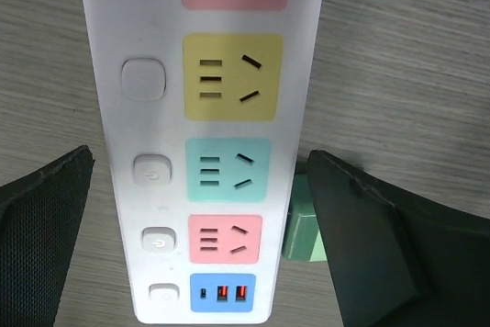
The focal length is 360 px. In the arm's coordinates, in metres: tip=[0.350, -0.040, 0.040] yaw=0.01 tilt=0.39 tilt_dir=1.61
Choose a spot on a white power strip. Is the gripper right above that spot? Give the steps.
White power strip: pixel (203, 267)
Where the gripper would land: (202, 155)
Error right in the image: about -0.001 m
Error up in the image: about -0.068 m
Image right, in the arm's axes = (cos(yaw), sin(yaw)) = (cos(0.01), sin(0.01)) = (1.000, 0.010)
Image up, in the arm's axes = (-sin(yaw), cos(yaw)) = (-0.010, 1.000)
Move = error right * image right + error up * image up = -0.001 * (1.000, 0.010) + (-0.068) * (-0.010, 1.000) = (0.000, -0.068) m
Target = tip + move = (0.350, -0.040) + (0.000, -0.068) = (0.350, -0.108) m
Length of the move = sqrt(0.000^2 + (-0.068)^2) = 0.068 m
Lined up (within 0.02 m)? 0.068 >= 0.02, so no
